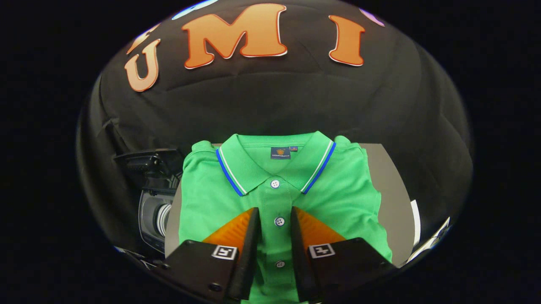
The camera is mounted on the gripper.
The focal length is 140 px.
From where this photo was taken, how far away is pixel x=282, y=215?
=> 13.4 cm
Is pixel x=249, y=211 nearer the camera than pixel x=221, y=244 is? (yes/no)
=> no
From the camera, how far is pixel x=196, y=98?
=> 45.5 cm
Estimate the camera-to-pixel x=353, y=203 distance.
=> 14.1 cm
